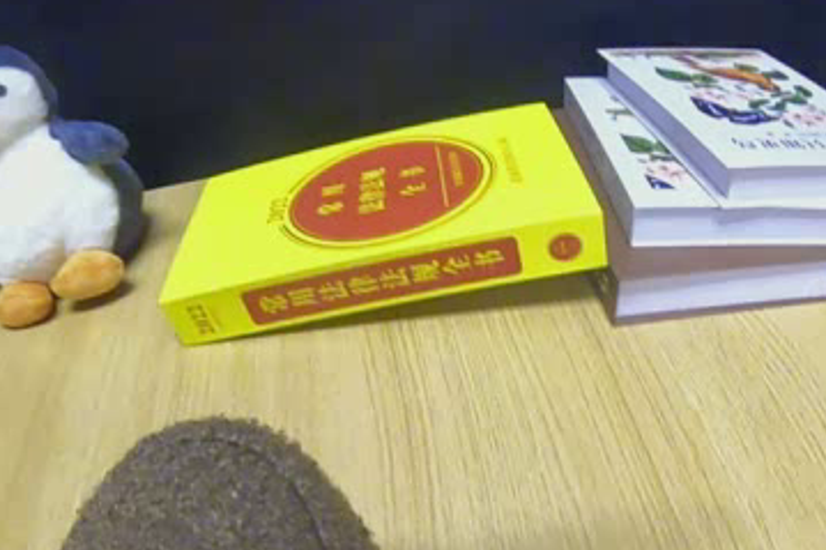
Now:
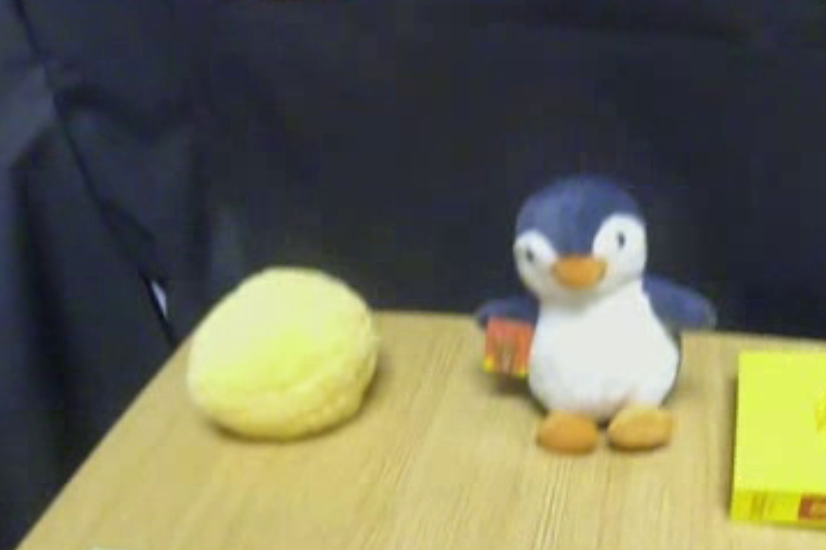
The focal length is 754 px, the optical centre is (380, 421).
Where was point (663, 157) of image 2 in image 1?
[138, 21]
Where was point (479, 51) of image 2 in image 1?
out of view
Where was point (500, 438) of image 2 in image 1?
out of view
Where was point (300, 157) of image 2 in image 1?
out of view
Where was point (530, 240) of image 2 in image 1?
out of view
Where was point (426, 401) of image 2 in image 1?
out of view
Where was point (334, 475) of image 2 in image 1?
out of view
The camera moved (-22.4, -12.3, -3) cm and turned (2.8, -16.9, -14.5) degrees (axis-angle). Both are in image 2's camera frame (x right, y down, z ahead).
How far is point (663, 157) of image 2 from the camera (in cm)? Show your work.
Match in image 1: (138, 21)
Lens distortion: too large to triangulate
Estimated depth ≈ 64.8 cm
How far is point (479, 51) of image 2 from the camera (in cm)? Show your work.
Match in image 1: out of view, so can't triangulate
Estimated depth ≈ 64.0 cm
